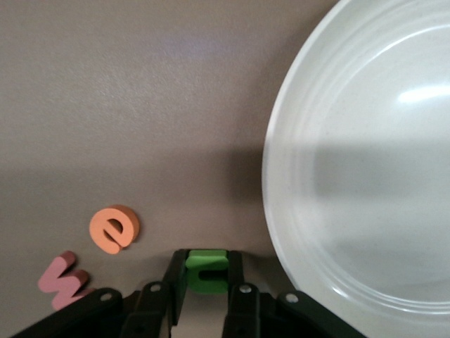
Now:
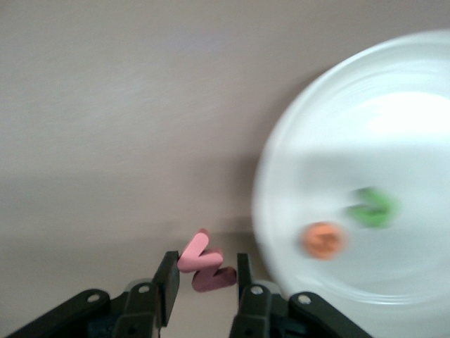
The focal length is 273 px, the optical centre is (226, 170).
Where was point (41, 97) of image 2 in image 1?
out of view
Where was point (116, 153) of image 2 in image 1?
[70, 113]
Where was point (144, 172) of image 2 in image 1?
[108, 139]
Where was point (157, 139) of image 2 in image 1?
[126, 92]
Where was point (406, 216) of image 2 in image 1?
out of view
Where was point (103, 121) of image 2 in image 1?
[51, 69]
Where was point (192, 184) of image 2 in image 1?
[172, 155]
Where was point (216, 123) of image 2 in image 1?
[204, 70]
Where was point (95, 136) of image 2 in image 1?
[41, 90]
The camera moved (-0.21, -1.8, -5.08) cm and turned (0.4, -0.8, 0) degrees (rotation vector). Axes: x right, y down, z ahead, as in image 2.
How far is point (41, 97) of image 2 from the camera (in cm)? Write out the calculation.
Match in image 1: out of view, so can't triangulate
Estimated depth ≈ 19.9 cm
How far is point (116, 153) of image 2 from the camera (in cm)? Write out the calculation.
Match in image 1: (70, 113)
Lens distortion: small
Corrected for the turn = (70, 113) rotated by (-0.4, 0.8, 0) degrees = (75, 115)
Disparity in x = 75 - 116 = -41 px
Pixels from centre = 75 - 226 = -151 px
Depth = (focal length · move right - pixels from centre · move ahead) / disparity = (273 · (-0.21) - (-151) · (-5.08)) / (-41) = (-57.33 - 767.08) / (-41) = -824.41 / (-41) = 20.1 cm
